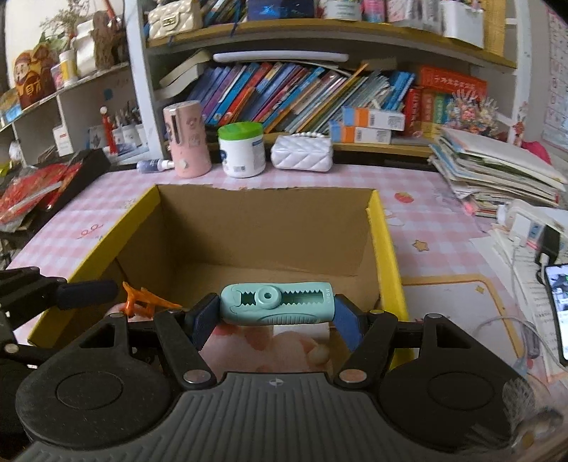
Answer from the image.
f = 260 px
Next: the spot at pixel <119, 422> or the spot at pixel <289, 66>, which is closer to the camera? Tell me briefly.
The spot at pixel <119, 422>.

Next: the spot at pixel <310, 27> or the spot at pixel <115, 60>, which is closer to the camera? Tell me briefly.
The spot at pixel <310, 27>.

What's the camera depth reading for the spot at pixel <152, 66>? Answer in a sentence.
The depth is 51.5 centimetres.

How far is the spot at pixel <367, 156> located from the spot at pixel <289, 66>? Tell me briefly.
Close to 28.5 centimetres.

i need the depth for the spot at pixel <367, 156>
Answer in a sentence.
It's 58.5 centimetres away.

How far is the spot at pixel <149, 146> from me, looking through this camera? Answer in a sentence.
It's 61.3 centimetres away.

